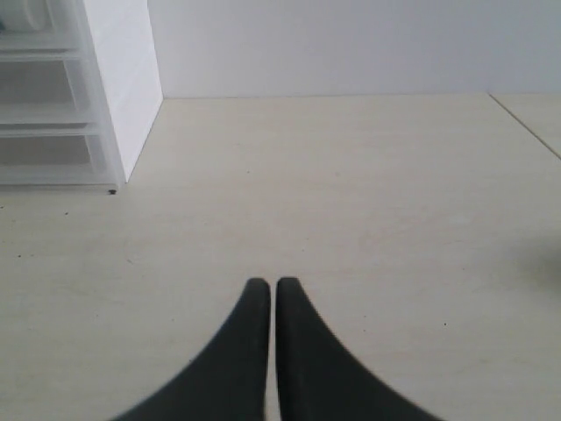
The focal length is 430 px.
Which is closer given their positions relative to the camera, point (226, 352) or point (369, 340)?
point (226, 352)

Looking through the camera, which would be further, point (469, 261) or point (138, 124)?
point (138, 124)

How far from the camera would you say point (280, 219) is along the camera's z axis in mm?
428

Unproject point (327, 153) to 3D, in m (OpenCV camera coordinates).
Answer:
(0.060, -0.047, 0.537)

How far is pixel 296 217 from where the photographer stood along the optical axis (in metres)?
0.43

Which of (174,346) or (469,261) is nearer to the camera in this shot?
(174,346)

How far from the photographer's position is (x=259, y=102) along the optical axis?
66.6 cm

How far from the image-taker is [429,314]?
332 mm

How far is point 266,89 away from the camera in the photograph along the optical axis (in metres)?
0.67

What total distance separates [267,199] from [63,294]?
0.21 meters

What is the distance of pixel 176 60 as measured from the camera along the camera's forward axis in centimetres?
63.5

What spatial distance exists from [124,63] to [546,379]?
477 millimetres

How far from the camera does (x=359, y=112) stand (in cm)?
63.2

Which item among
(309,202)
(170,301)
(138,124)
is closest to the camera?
(170,301)

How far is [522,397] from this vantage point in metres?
0.28

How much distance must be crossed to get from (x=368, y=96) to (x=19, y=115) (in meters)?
0.48

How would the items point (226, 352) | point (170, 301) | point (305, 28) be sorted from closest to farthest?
1. point (226, 352)
2. point (170, 301)
3. point (305, 28)

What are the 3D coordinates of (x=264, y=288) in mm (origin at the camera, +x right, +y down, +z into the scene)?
(-4, 25, 111)

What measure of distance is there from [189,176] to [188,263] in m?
0.14

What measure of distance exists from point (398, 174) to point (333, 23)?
0.830ft

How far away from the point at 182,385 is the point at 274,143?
499 mm

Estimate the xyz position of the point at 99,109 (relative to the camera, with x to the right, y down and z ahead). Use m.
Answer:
(-0.175, -0.080, 0.424)

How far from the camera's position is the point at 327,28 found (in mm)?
614
